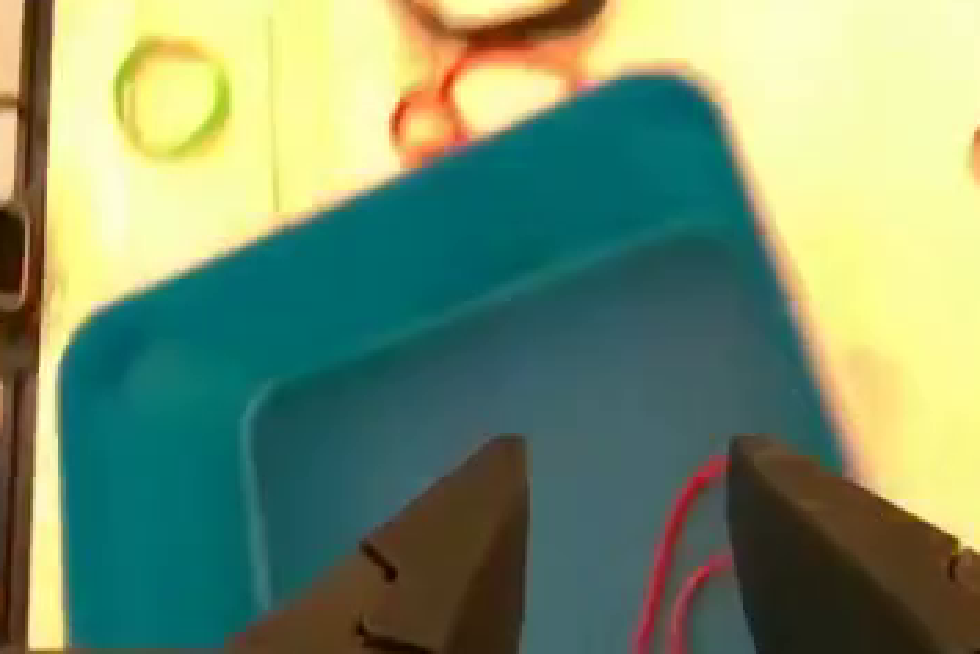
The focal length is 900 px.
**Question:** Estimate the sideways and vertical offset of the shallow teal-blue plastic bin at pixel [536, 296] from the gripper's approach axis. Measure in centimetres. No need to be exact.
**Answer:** Move the gripper 1cm left and 3cm down.

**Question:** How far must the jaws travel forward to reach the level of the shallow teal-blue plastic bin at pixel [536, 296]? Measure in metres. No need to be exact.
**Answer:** It's 0.15m.

